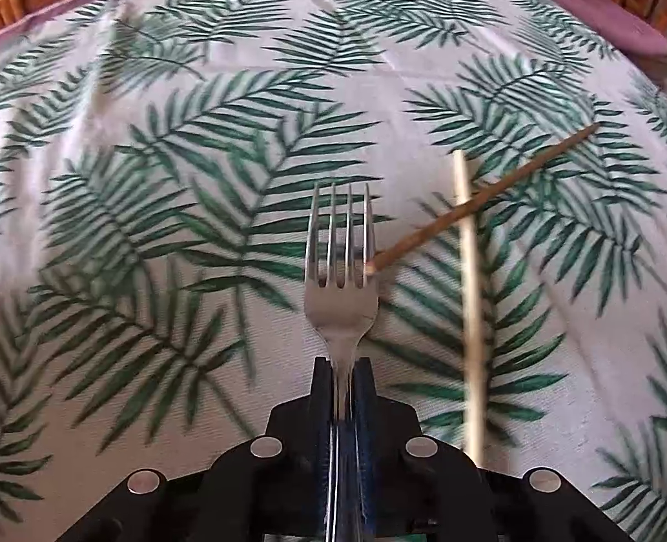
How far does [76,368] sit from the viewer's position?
5.03 inches

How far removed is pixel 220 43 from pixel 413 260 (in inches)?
8.44

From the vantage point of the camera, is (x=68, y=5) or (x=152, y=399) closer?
(x=152, y=399)

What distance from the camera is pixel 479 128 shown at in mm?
200

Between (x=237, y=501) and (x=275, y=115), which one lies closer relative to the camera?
(x=237, y=501)

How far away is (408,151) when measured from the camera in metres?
0.187

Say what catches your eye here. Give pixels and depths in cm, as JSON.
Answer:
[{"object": "steel fork", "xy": [341, 304], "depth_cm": 14.0}, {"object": "brown chopstick", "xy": [485, 196], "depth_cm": 17.1}, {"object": "pale chopstick", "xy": [469, 297], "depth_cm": 14.4}]

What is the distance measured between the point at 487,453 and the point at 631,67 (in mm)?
404

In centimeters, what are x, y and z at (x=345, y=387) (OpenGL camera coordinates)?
(0.4, -3.6, -12.1)

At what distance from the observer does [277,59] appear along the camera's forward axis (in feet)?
0.756

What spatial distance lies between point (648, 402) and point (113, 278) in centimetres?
23.3

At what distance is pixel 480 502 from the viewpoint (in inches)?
2.46

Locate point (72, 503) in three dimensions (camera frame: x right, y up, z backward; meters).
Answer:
(-0.094, -0.083, -0.101)

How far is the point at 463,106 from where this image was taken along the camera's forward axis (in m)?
0.209

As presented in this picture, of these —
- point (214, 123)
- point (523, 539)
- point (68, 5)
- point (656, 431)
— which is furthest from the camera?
point (68, 5)

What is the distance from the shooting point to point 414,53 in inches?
9.41

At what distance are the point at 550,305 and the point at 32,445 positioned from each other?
21.6 cm

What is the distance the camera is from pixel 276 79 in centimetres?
21.6
